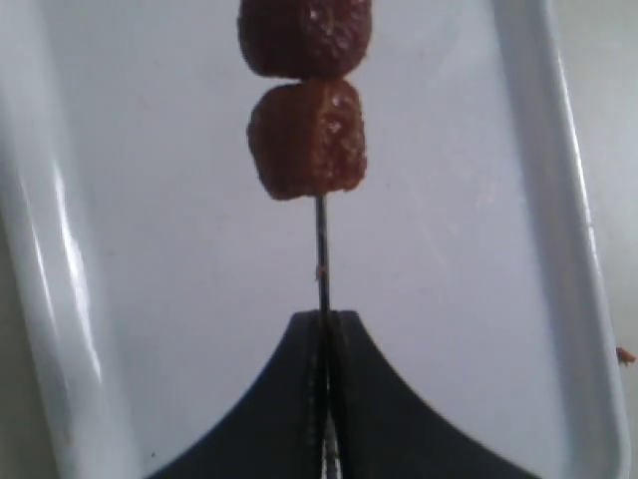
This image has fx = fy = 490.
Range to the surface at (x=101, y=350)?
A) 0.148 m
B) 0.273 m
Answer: A)
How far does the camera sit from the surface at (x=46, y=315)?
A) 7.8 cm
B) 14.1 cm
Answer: B)
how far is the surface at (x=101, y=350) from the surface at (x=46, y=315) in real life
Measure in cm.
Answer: 1.9 cm
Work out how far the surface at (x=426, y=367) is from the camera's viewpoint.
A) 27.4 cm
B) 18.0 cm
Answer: B)
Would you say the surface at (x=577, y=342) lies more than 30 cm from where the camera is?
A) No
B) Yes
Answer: A)
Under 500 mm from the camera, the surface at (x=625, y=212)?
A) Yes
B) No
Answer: A)
